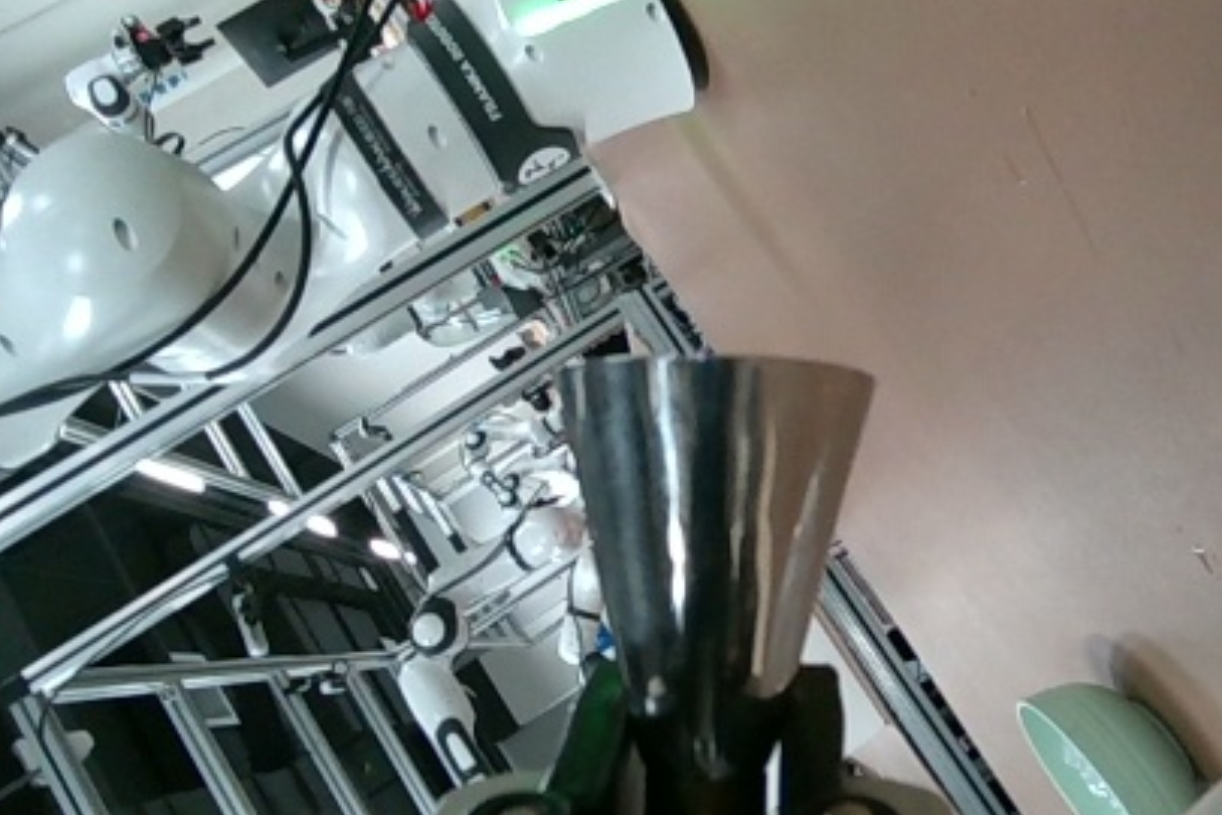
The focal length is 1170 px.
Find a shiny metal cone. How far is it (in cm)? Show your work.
Pixel: (710, 460)
Endpoints: (716, 360), (716, 777)
Apparent size = 777 - 360 = 417 px
Actual size: about 4.9 cm
Distance = focal length * actual size / apparent size = 1170 * 4.9 / 417 = 13.7 cm
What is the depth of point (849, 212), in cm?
66.0
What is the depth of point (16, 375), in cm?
63.6
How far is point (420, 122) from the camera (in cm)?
69.6
